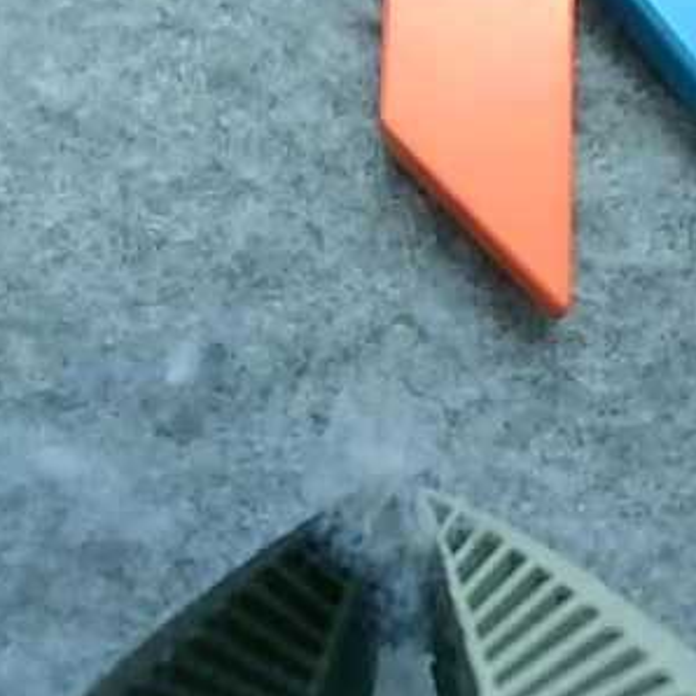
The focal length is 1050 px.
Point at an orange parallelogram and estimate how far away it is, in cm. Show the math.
Location: (477, 22)
Endpoints: (384, 50), (573, 52)
Size in pixels = √((573 - 384)² + (52 - 50)²) = 189 px
True size ≈ 2.4 cm
Depth = focal length × true size / size in pixels = 1050 × 2.4 / 189 = 13.3 cm
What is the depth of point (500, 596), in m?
0.11
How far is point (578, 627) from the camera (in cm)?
10.2
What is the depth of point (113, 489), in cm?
13.5
